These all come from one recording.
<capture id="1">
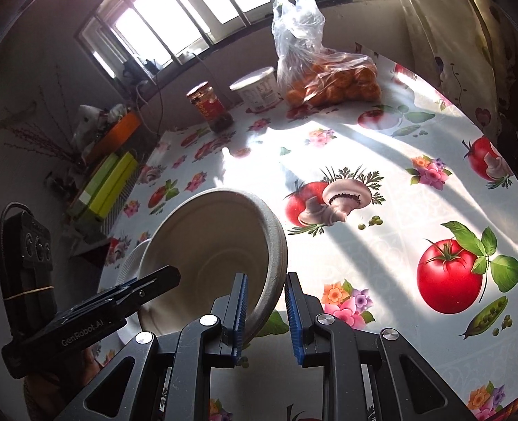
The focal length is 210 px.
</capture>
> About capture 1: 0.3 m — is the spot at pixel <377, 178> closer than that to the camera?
yes
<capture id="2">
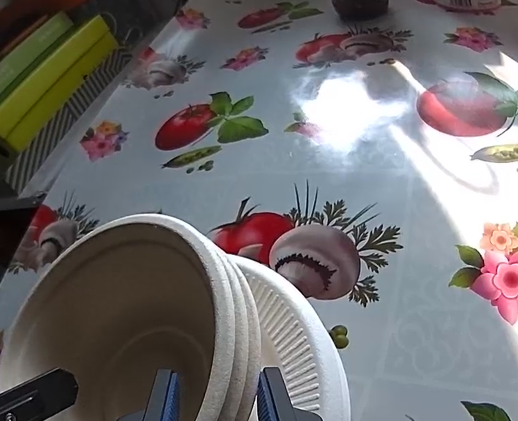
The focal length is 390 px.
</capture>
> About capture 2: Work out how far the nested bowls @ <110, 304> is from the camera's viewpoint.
The camera sees the nested bowls @ <110, 304> at a depth of 0.175 m.
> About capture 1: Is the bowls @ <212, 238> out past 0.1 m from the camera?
yes
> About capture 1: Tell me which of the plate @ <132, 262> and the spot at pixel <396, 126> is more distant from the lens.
Of the plate @ <132, 262> and the spot at pixel <396, 126>, the one farther from the camera is the plate @ <132, 262>.
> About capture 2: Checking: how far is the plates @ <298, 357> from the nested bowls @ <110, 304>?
The nested bowls @ <110, 304> lies at a distance from the plates @ <298, 357> of about 0.092 m.
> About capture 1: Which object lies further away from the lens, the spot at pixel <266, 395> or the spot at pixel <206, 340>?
Between the spot at pixel <266, 395> and the spot at pixel <206, 340>, the more distant from the lens is the spot at pixel <266, 395>.
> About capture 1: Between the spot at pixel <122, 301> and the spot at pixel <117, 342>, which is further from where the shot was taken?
As for the spot at pixel <117, 342> and the spot at pixel <122, 301>, the farther away is the spot at pixel <117, 342>.
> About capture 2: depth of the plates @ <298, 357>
The plates @ <298, 357> sits 0.153 m from the camera.
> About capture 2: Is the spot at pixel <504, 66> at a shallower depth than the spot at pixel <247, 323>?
no
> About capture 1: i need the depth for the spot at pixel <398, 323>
Looking through the camera, the spot at pixel <398, 323> is about 0.122 m away.
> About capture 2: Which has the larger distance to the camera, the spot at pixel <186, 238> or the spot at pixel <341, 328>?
Of the two, the spot at pixel <186, 238> and the spot at pixel <341, 328>, the farther is the spot at pixel <341, 328>.
